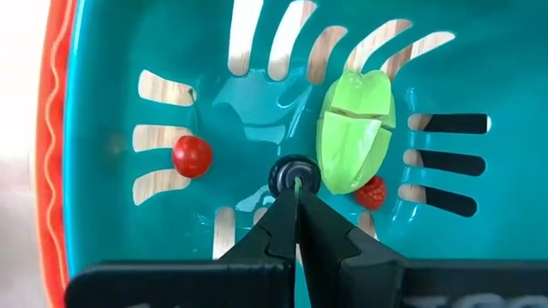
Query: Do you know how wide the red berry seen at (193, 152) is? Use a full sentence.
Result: The width across the red berry seen at (193, 152) works out to 2.3 cm.
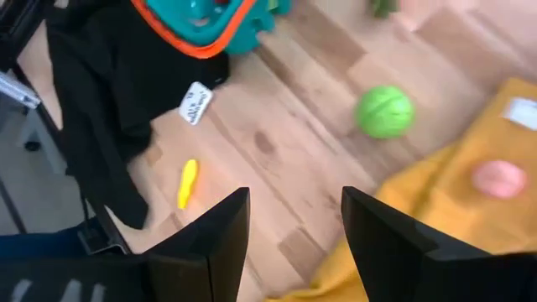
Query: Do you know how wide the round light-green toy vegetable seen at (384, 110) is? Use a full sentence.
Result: The width across the round light-green toy vegetable seen at (384, 110) works out to 5.1 cm.
